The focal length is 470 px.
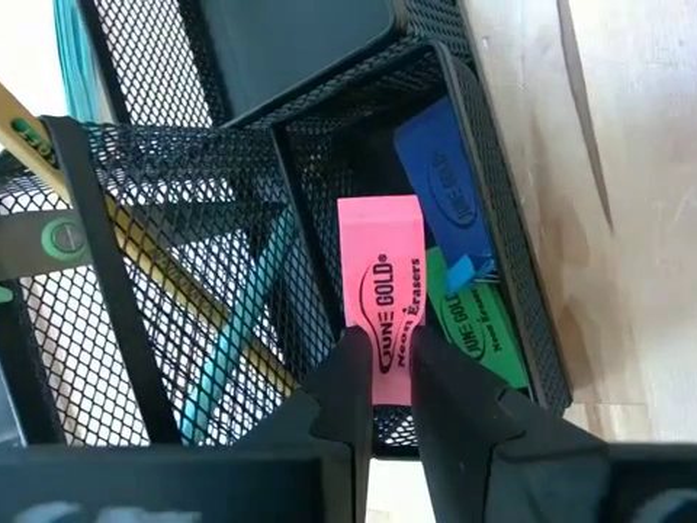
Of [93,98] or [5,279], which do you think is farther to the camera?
[93,98]

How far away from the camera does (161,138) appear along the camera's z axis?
10.6cm

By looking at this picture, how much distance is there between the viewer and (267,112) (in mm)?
121

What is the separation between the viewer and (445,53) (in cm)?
10.7

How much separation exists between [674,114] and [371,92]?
0.080m

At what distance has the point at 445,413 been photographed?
0.078 metres

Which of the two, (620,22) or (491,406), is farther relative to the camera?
(620,22)

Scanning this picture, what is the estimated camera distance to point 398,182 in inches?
6.25

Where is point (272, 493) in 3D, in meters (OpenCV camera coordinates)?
(-0.006, 0.018, 0.036)

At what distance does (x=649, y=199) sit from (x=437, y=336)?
0.255ft

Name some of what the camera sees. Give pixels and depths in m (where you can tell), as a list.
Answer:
- pink eraser [384,297]: 0.112 m
- organizer [461,173]

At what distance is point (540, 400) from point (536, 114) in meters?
0.082

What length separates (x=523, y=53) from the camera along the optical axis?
138 mm

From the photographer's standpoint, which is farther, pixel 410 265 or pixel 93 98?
pixel 93 98

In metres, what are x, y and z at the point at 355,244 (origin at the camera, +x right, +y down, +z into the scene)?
(0.001, -0.004, 0.111)

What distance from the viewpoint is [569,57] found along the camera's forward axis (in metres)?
0.132

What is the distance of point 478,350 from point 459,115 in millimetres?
76

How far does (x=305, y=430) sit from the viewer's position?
0.200 ft
